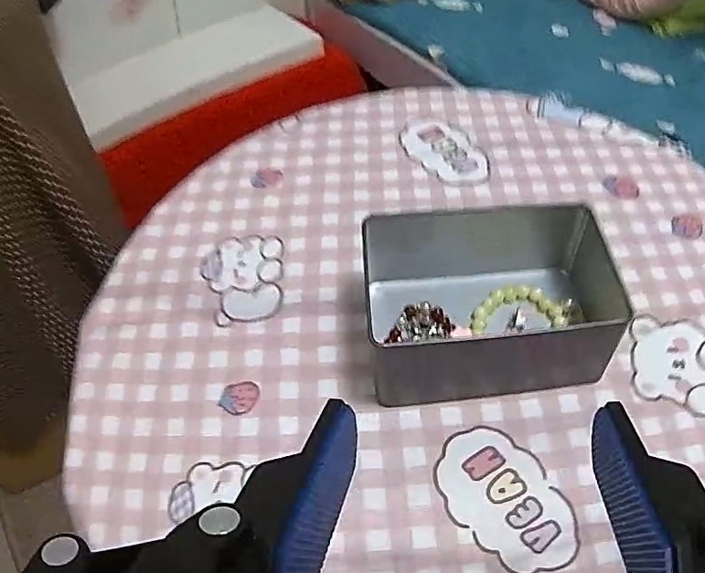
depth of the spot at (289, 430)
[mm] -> 325mm
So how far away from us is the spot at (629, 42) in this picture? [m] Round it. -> 1.15m
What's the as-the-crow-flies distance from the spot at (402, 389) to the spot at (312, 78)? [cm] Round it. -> 110cm
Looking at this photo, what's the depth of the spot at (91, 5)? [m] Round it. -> 1.15m
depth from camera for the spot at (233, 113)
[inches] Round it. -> 48in
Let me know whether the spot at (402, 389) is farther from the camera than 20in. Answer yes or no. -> No
